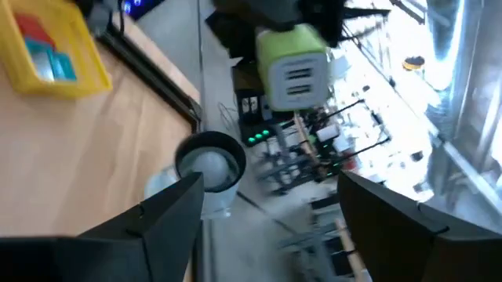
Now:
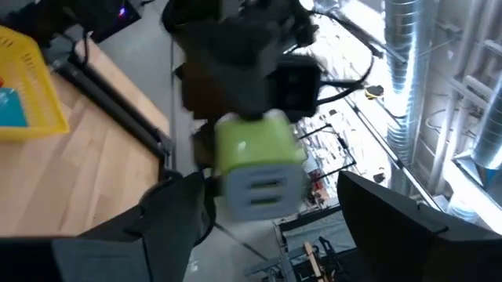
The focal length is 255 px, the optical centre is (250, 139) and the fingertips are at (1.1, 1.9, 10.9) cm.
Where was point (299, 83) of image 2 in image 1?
[323, 13]
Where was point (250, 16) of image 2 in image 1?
out of view
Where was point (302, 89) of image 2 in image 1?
[326, 19]
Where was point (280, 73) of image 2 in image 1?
[306, 4]
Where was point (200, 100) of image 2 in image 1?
[235, 40]
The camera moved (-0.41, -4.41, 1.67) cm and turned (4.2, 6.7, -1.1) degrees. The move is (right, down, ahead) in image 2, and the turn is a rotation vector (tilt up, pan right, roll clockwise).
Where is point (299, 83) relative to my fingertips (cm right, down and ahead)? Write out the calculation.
Match in image 1: (323, 13)
Lens distortion: small
Corrected for the turn = (323, 13) rotated by (-4.2, -6.7, 1.1) degrees = (292, 39)
Shift in y = 39 − 83 = -44 px
Pixels from centre = 39 − 139 = -100 px
Depth = (focal length × move down − pixels from centre × move ahead) ÷ shift = (255 × (-4.41) − (-100) × 1.67) ÷ (-44) = (-1124.55 − (-167)) ÷ (-44) = -957.55 ÷ (-44) = 21.8 cm
Right of the camera = (x − centre x) × depth ÷ focal length = (299 − 250) × 21.8 ÷ 255 = 4.2 cm
Down from the camera = (y − centre y) × depth ÷ focal length = (83 − 139) × 21.8 ÷ 255 = -4.8 cm
Offset = (right, down, depth) − fingertips = (4.2, -4.8, 21.8) − (1.1, 1.9, 10.9) = (3.1, -6.7, 10.9) cm
Between the fingers? no
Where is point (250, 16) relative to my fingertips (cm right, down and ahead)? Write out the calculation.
Match in image 1: out of view, so can't triangulate
Estimated depth ≈ 19.1 cm
Right of the camera = (x − centre x) × depth ÷ focal length = (250 − 250) × 19.1 ÷ 255 = 0.0 cm
Down from the camera = (y − centre y) × depth ÷ focal length = (16 − 139) × 19.1 ÷ 255 = -9.2 cm
Offset = (right, down, depth) − fingertips = (0.0, -9.2, 19.1) − (1.1, 1.9, 10.9) = (-1.1, -11.1, 8.2) cm
Between the fingers? no
